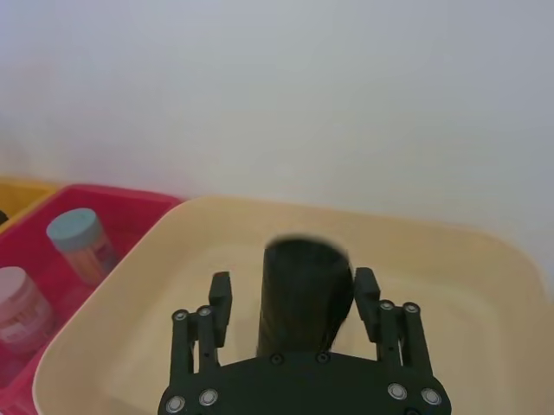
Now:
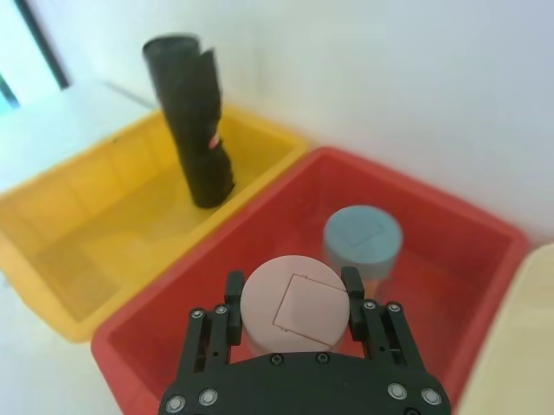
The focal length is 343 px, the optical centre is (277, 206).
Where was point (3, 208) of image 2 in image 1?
out of view
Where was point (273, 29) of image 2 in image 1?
[9, 117]
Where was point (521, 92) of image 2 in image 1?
[139, 126]
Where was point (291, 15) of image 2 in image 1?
[15, 106]
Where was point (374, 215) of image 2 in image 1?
[79, 214]
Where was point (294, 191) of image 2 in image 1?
[47, 219]
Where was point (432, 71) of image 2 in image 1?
[100, 124]
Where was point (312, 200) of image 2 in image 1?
hidden
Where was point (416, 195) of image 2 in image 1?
[124, 199]
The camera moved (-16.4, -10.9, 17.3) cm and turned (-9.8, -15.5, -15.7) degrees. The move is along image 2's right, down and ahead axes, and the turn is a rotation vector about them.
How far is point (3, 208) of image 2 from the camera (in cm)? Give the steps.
Same point in image 1: out of view, so can't triangulate
Depth ≈ 29.5 cm
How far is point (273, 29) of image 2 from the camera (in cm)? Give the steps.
Same point in image 1: (9, 117)
Lens distortion: small
Corrected for the turn = (9, 117) rotated by (9.8, 15.5, 15.7) degrees = (158, 16)
Parallax in x = 158 - 273 = -115 px
Pixels from centre = 158 - 277 = -119 px
Depth = (focal length × move right - pixels from centre × move ahead) / parallax = (343 × (-16.4) - (-119) × 17.3) / (-115) = (-5625.2 - (-2058.7)) / (-115) = -3566.5 / (-115) = 31.0 cm
